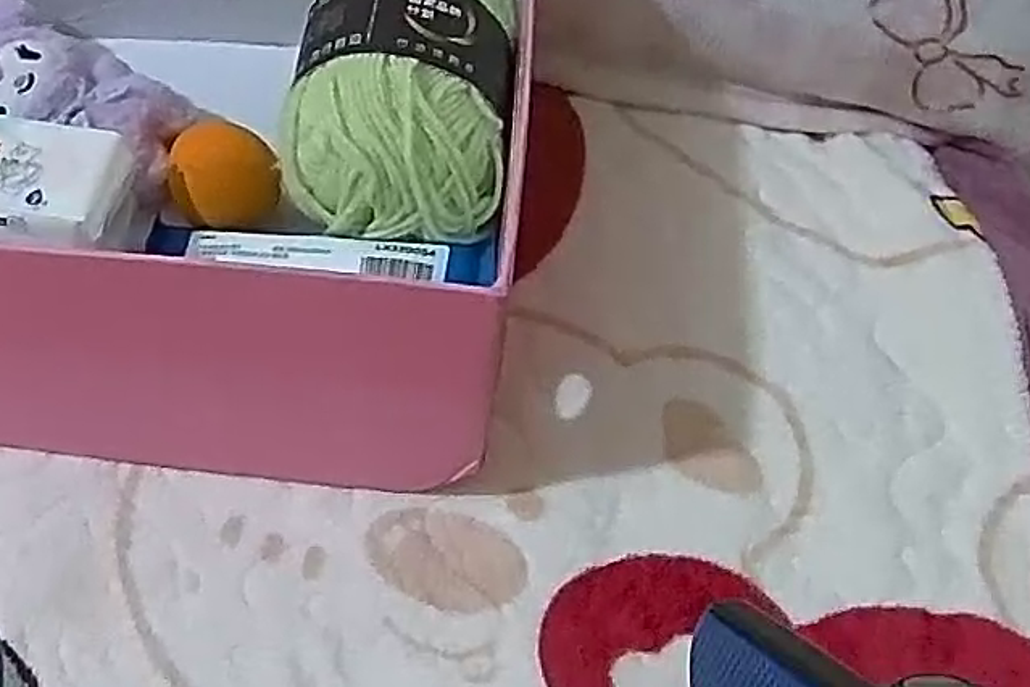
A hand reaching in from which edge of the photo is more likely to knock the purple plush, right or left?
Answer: Left
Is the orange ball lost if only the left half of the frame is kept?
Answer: No
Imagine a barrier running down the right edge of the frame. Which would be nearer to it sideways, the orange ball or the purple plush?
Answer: The orange ball
